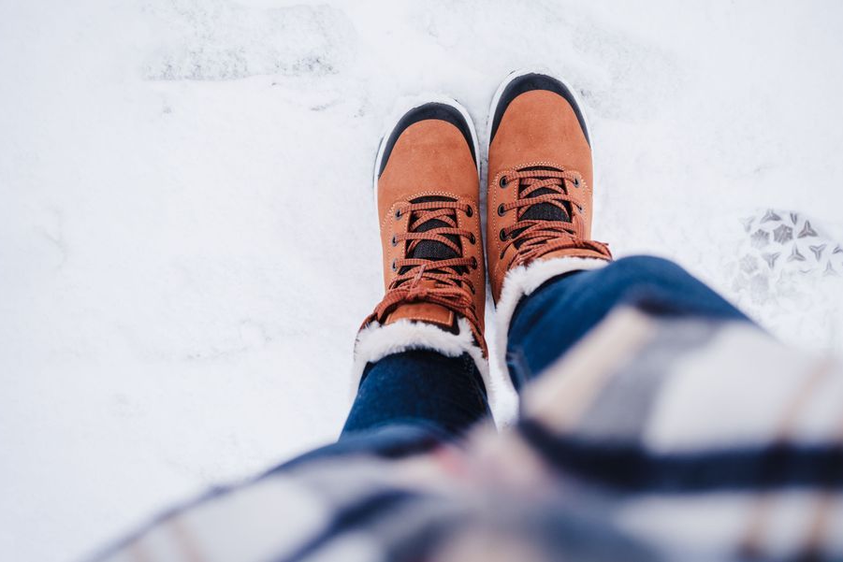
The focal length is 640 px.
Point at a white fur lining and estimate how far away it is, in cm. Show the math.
Pixel: (411, 340)
Edges: (354, 348), (473, 341)
Size in the image = √((473 − 354)² + (348 − 341)²) = 119 px
Real size ≈ 9.3 cm
Depth = focal length × real size ÷ size in the image = 640 × 9.3 ÷ 119 = 50.0 cm
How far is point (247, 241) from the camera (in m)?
0.658
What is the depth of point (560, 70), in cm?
66.6
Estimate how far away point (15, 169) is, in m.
0.654
